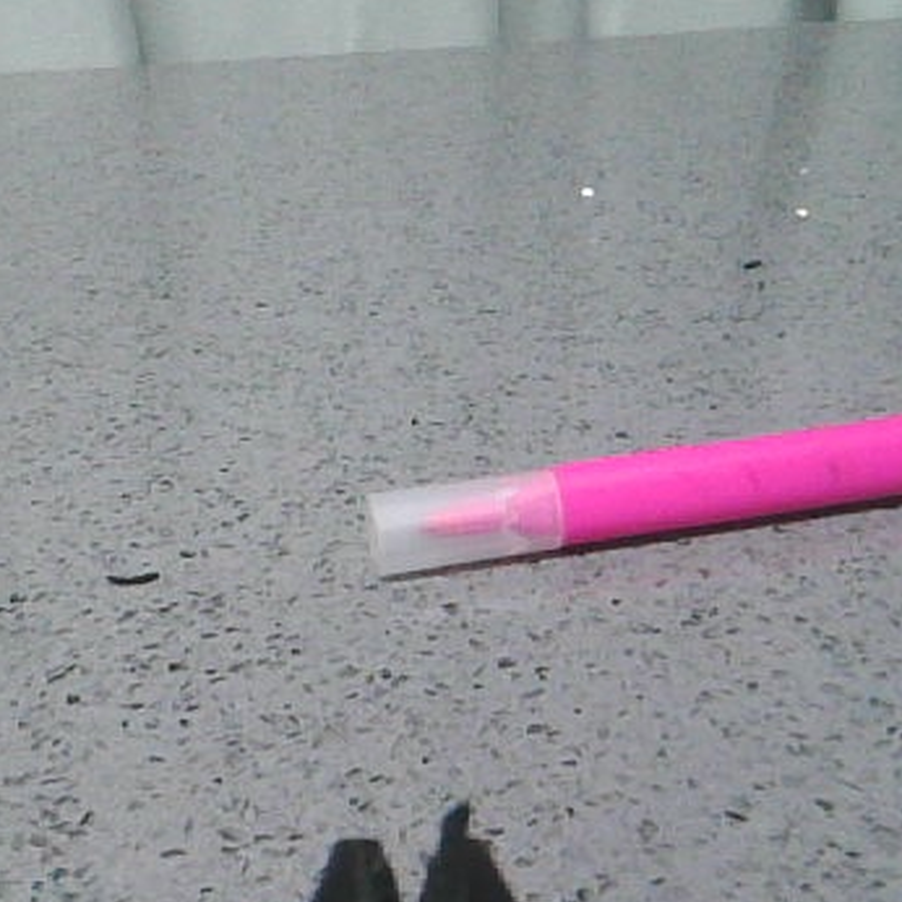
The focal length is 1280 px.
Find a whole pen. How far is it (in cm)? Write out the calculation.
Location: (718, 483)
Endpoints: (698, 447), (711, 529)
Apparent size = √((711 - 698)² + (529 - 447)²) = 83 px
Real size ≈ 1.5 cm
Depth = focal length · real size / apparent size = 1280 · 1.5 / 83 = 23.1 cm
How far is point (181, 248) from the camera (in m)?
0.383
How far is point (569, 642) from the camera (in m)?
0.218
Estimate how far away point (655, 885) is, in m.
0.174
